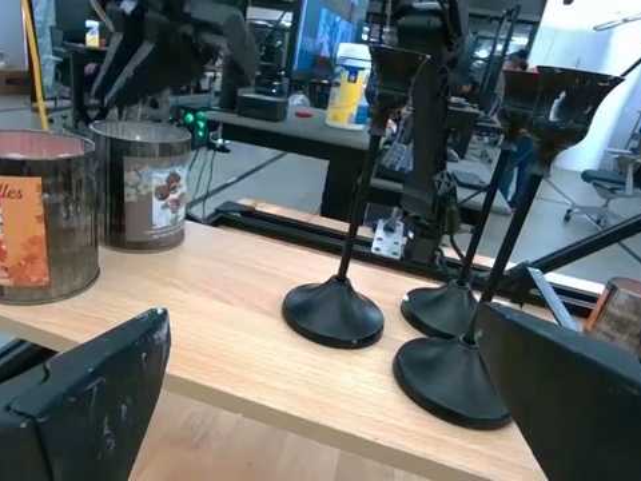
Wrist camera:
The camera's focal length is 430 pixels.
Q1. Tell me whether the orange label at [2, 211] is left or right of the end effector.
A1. left

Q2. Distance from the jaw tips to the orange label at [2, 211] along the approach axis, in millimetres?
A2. 123

